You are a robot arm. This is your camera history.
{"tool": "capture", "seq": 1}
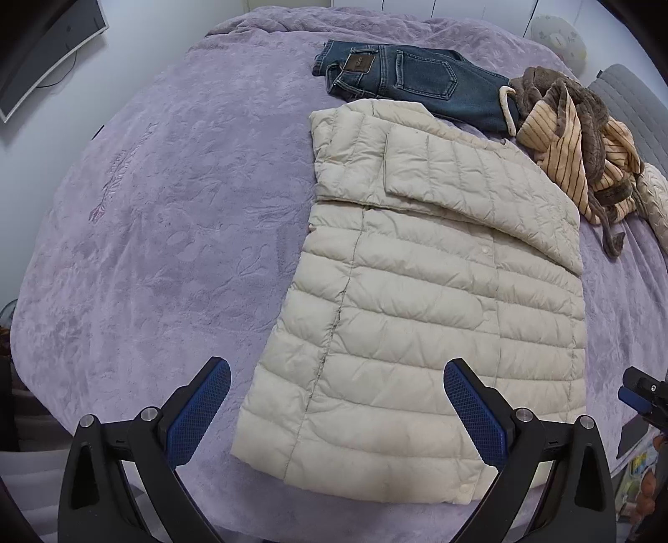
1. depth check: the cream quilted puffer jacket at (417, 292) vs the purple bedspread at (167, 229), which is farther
purple bedspread
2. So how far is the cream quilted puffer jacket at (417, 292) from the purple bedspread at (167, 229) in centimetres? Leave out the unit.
31.9
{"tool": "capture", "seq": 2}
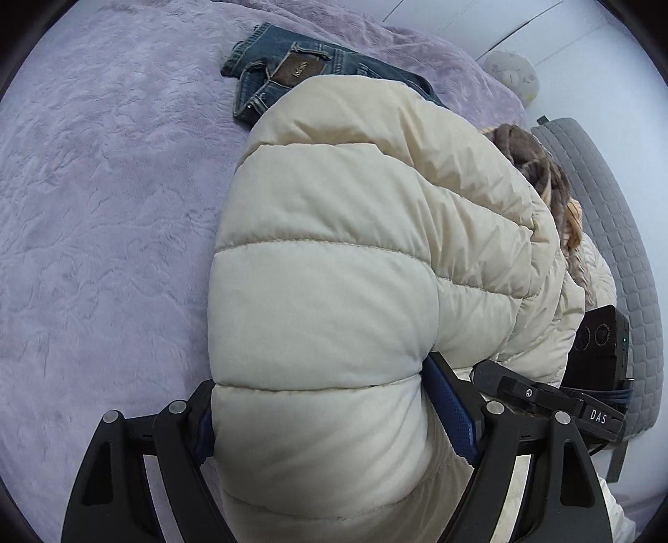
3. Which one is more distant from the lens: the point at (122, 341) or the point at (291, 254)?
point at (122, 341)
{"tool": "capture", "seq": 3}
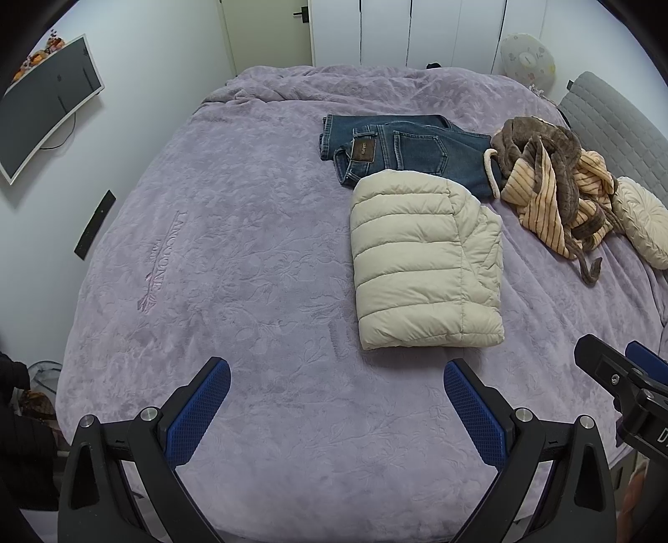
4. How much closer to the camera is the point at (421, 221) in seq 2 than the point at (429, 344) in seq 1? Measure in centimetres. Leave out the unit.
13.3
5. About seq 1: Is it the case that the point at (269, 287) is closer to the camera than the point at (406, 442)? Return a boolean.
false
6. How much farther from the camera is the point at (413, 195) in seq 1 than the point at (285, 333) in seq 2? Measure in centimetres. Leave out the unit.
19.8
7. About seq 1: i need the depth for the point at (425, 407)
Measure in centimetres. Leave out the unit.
20.3
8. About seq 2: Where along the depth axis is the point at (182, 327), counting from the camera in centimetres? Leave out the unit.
15.7
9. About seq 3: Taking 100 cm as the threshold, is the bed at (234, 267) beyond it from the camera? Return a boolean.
false
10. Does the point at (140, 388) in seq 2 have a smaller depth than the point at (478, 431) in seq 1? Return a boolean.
false
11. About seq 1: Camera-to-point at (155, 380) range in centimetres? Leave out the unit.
22.3
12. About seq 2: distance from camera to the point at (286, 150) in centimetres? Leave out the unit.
8.8
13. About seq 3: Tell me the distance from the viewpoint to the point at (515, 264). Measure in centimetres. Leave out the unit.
44.8
